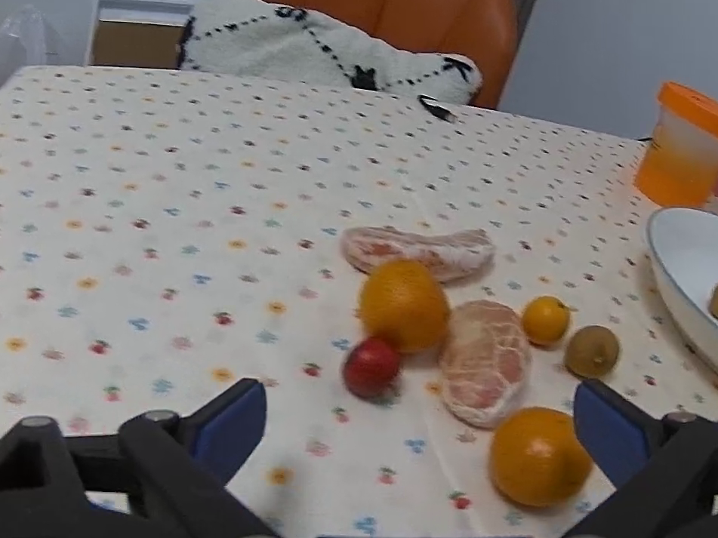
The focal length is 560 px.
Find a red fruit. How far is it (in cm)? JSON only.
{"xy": [368, 370], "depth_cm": 21.0}
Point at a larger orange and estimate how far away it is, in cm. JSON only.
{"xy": [401, 302], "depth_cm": 22.5}
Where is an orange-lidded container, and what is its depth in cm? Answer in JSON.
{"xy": [699, 132], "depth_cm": 45.1}
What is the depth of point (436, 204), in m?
0.368
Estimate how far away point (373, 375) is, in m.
0.211
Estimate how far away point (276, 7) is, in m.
0.782
